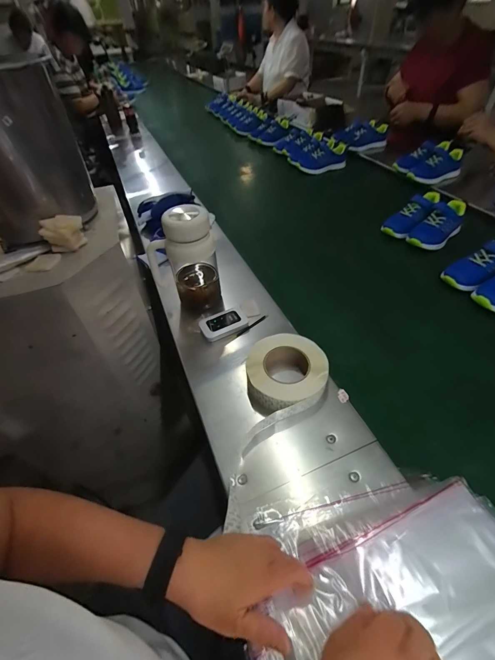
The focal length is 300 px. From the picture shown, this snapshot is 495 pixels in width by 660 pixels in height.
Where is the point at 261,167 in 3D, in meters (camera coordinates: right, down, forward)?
(0.071, -0.805, 1.500)

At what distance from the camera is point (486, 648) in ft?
0.981

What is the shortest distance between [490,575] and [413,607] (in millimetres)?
96

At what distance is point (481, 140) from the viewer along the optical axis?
46.82 inches

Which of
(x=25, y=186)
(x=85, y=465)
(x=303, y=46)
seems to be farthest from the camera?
(x=303, y=46)

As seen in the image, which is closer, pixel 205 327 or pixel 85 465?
pixel 205 327

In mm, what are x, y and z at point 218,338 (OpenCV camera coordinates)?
(-60, 18, 623)

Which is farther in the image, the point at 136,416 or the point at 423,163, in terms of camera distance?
the point at 423,163

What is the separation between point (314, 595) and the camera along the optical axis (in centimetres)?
33.4

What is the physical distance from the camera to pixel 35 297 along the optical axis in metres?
0.486

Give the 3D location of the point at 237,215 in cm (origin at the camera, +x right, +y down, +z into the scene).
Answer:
(-4.1, -46.1, 121.3)

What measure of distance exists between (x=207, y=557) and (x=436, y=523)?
28.4cm

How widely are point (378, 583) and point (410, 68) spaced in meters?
1.847

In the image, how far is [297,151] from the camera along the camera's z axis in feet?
4.386

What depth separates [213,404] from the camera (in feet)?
1.738

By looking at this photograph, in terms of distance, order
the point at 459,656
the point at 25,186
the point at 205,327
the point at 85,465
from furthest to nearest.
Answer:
1. the point at 85,465
2. the point at 25,186
3. the point at 205,327
4. the point at 459,656

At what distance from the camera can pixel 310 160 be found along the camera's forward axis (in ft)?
4.121

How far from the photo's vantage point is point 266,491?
0.426 metres

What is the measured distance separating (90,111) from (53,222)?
228.6cm

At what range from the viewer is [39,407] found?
0.679 m

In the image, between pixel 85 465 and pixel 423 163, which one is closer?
pixel 85 465

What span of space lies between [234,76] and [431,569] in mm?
2880

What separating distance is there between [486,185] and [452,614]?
4.620 ft
